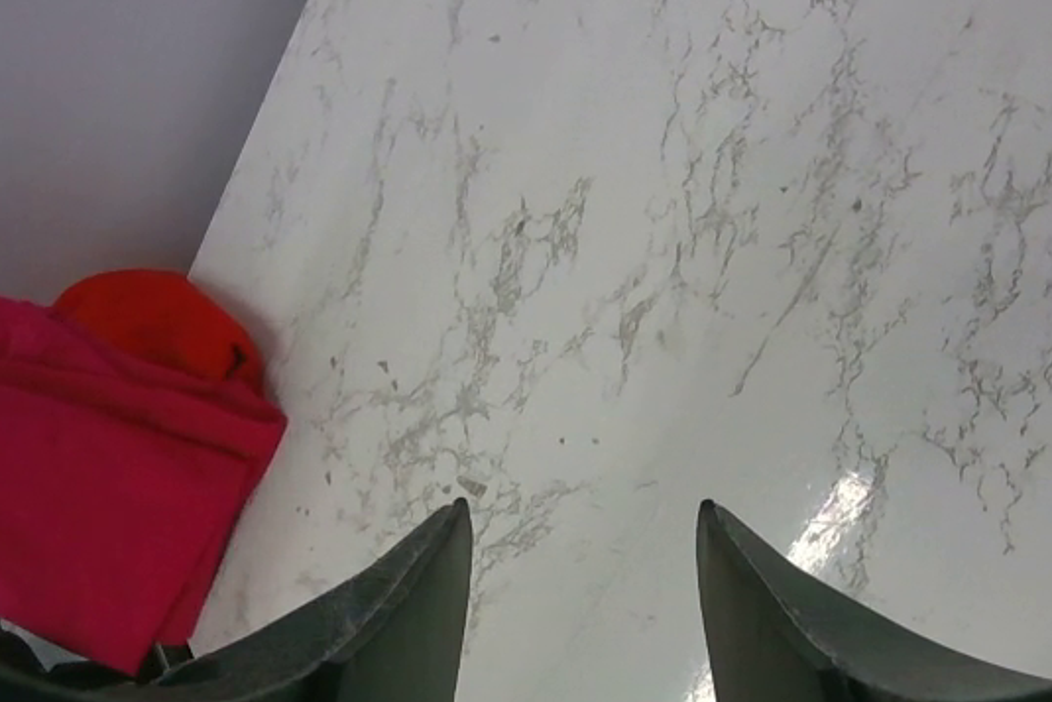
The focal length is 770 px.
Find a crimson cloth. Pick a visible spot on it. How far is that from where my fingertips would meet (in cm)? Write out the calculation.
Where the fingertips would meet: at (582, 526), depth ~ 14.9 cm
Crimson cloth: at (116, 465), depth ~ 55.4 cm
Forward = object depth - fingertip depth = 55.4 - 14.9 = 40.5 cm
Right of the fingertips ~ -34.4 cm
Down from the fingertips ~ 1.3 cm
Distance = sqrt(forward**2 + right**2 + down**2) = sqrt(40.5**2 + (-34.4)**2 + 1.3**2) = 53.2 cm
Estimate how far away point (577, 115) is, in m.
0.44
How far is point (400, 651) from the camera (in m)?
0.09
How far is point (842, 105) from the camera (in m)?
0.34
